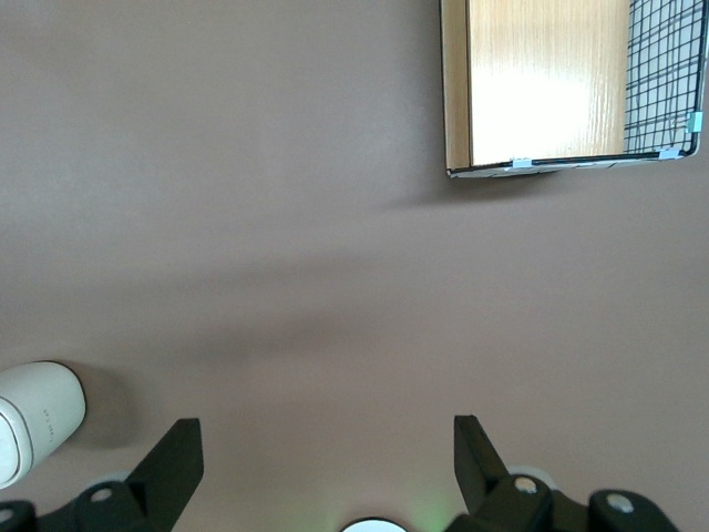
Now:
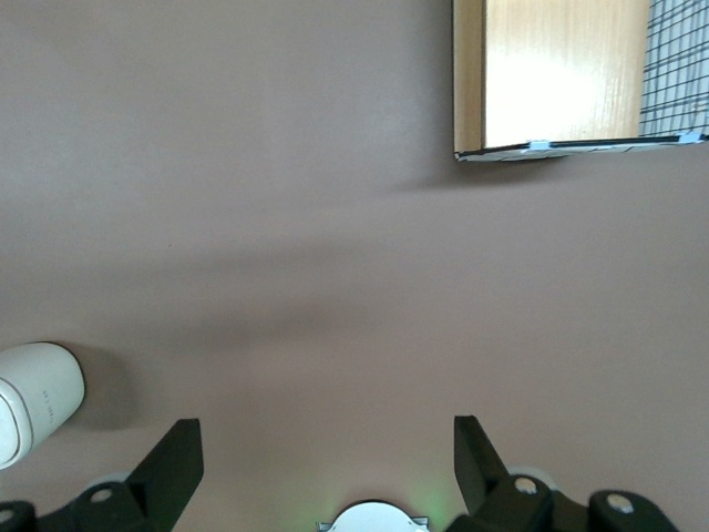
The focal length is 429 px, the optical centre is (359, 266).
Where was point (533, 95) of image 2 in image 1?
[518, 114]
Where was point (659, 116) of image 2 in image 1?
[642, 132]
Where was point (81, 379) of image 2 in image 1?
[82, 397]
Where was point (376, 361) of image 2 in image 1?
[373, 377]
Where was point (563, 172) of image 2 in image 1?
[554, 187]
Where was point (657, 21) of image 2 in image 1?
[636, 41]
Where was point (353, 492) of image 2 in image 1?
[354, 510]
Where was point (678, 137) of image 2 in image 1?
[658, 153]
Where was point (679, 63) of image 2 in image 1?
[658, 81]
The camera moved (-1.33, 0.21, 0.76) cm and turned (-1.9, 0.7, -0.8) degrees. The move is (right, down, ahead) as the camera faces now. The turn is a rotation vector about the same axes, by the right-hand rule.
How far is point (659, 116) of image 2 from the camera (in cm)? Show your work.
Match in image 1: (642, 132)
Lens distortion: small
Corrected for the turn = (642, 132) rotated by (1.9, -0.7, 0.8) degrees = (639, 121)
Parallax in x = 639 - 659 = -20 px
Pixels from centre = 639 - 359 = 280 px
Depth = (focal length * move right - pixels from centre * move ahead) / parallax = (429 * (-1.33) - 280 * 0.76) / (-20) = (-570.57 - 212.8) / (-20) = -783.37 / (-20) = 39.2 cm
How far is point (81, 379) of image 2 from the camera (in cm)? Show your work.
Match in image 1: (82, 397)
Lens distortion: small
Corrected for the turn = (82, 397) rotated by (1.9, -0.7, 0.8) degrees = (75, 379)
Parallax in x = 75 - 81 = -6 px, too small to triangulate
Depth ~ 65.1 cm
